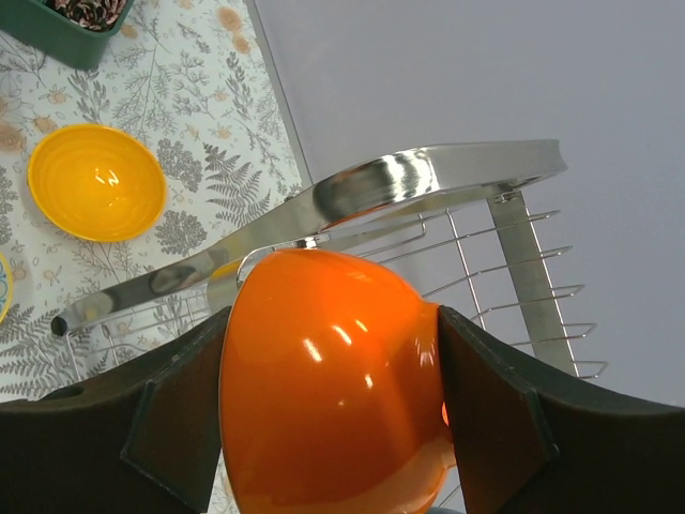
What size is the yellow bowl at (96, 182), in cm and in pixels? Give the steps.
Real size ≈ 12.4 cm
Opposite edges: (97, 125), (97, 241)
Apparent size = 241 - 125 = 116 px
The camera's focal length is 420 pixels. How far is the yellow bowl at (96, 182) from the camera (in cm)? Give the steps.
Distance = focal length * real size / apparent size = 420 * 12.4 / 116 = 44.9 cm
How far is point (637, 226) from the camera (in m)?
0.387
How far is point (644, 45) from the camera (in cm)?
35.6
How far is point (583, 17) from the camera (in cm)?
38.1
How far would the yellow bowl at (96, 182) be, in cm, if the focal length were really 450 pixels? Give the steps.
Distance = focal length * real size / apparent size = 450 * 12.4 / 116 = 48.1 cm
